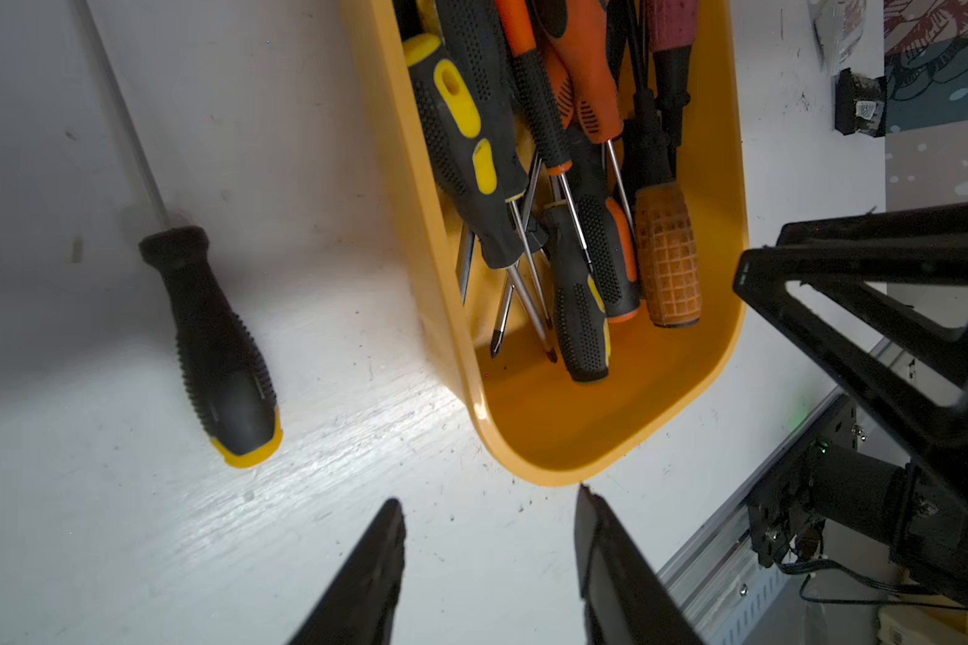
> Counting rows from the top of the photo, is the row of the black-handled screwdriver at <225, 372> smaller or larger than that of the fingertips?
The row number is smaller for the black-handled screwdriver at <225, 372>.
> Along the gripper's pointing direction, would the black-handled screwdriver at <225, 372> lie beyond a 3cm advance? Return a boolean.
true
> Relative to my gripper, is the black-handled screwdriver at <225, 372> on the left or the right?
I'd say left.
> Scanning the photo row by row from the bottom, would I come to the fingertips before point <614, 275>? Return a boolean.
True.
